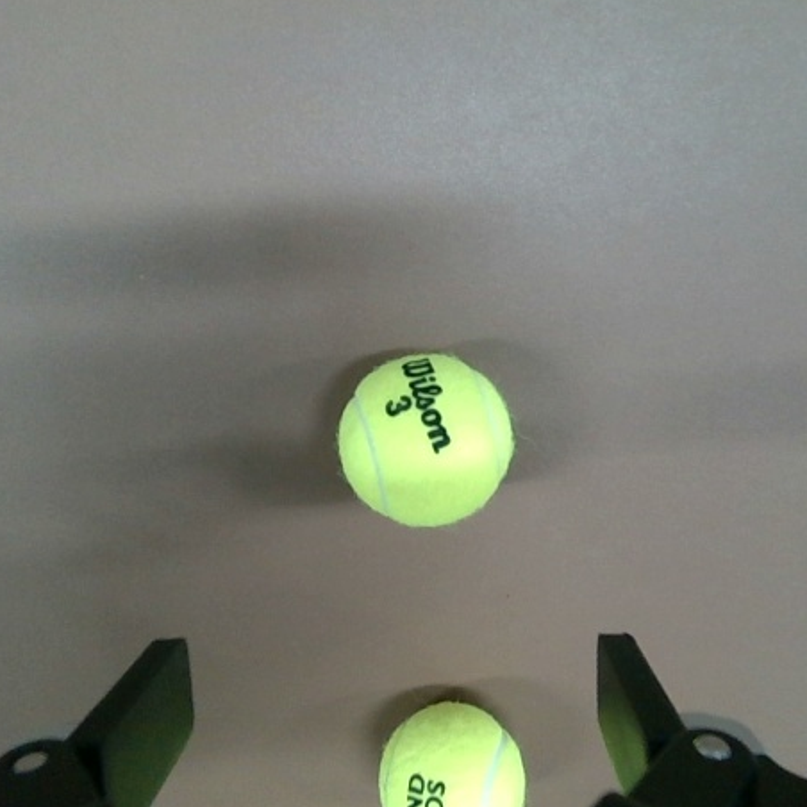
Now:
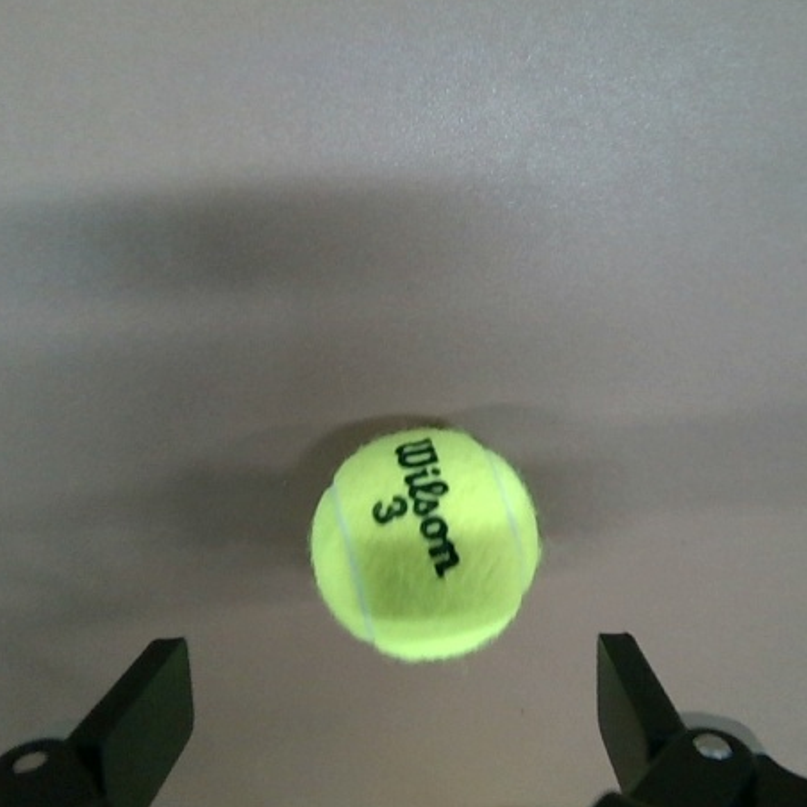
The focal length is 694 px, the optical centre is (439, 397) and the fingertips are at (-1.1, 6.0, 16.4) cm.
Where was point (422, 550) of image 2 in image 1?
[422, 433]
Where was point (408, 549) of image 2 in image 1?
[412, 433]
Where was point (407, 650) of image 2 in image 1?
[412, 516]
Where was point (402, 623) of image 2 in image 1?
[408, 490]
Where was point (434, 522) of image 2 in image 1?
[431, 413]
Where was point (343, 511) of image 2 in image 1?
[363, 410]
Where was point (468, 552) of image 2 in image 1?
[457, 435]
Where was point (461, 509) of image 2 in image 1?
[451, 404]
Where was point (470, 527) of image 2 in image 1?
[458, 417]
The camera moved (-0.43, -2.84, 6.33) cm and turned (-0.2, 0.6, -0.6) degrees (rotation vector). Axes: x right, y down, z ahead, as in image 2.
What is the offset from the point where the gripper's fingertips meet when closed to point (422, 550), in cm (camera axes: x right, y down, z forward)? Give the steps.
Match in image 1: (422, 433)
Lens distortion: small
Corrected for the turn = (422, 433) rotated by (0.2, -0.6, 0.6) degrees = (414, 430)
Disparity in y = 430 − 550 = -120 px
Pixels from centre = 430 − 397 = 33 px
Depth = (focal length × move down − pixels from centre × move ahead) ÷ disparity = (694 × (-2.84) − 33 × 6.33) ÷ (-120) = (-1970.96 − 208.89) ÷ (-120) = -2179.85 ÷ (-120) = 18.2 cm
Right of the camera = (x − centre x) × depth ÷ focal length = (422 − 439) × 18.2 ÷ 694 = -0.4 cm
Down from the camera = (y − centre y) × depth ÷ focal length = (550 − 397) × 18.2 ÷ 694 = 4.0 cm
From the fingertips = (right, down, depth) − fingertips = (-0.4, 4.0, 18.2) − (-1.1, 6.0, 16.4) = (0.7, -2.0, 1.8) cm
If I closed now, would that point be between the fingertips? no
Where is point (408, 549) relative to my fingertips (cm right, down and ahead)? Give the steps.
Match in image 1: (412, 433)
Lens distortion: small
Corrected for the turn = (412, 433) rotated by (0.2, -0.6, 0.6) degrees = (404, 430)
Disparity in y = 430 − 549 = -119 px
Pixels from centre = 430 − 397 = 33 px
Depth = (focal length × move down − pixels from centre × move ahead) ÷ disparity = (694 × (-2.84) − 33 × 6.33) ÷ (-119) = (-1970.96 − 208.89) ÷ (-119) = -2179.85 ÷ (-119) = 18.3 cm
Right of the camera = (x − centre x) × depth ÷ focal length = (408 − 439) × 18.3 ÷ 694 = -0.8 cm
Down from the camera = (y − centre y) × depth ÷ focal length = (549 − 397) × 18.3 ÷ 694 = 4.0 cm
From the fingertips = (right, down, depth) − fingertips = (-0.8, 4.0, 18.3) − (-1.1, 6.0, 16.4) = (0.3, -2.0, 1.9) cm
If I closed now, would that point be between the fingertips? no
